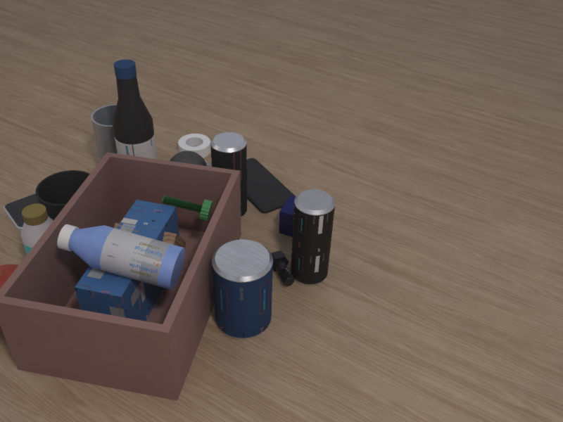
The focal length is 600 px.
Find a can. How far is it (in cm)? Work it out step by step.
Location: (242, 288)
Edges: (242, 240), (242, 337)
Span in the image = 337 − 240 = 97 px
Real span ≈ 12.5 cm
Distance from the camera = focal length × real span ÷ span in the image = 600 × 12.5 ÷ 97 = 77.3 cm
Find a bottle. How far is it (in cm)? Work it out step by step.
Location: (125, 254)
Edges: (59, 235), (181, 269)
Span in the image = √((181 − 59)² + (269 − 235)²) = 127 px
Real span ≈ 14.7 cm
Distance from the camera = focal length × real span ÷ span in the image = 600 × 14.7 ÷ 127 = 69.4 cm
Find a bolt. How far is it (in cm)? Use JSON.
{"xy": [282, 267], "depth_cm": 84.7}
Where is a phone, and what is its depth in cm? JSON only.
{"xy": [264, 188], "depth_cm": 101.0}
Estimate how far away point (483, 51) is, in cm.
149.2
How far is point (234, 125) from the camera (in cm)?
118.2
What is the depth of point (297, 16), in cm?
163.8
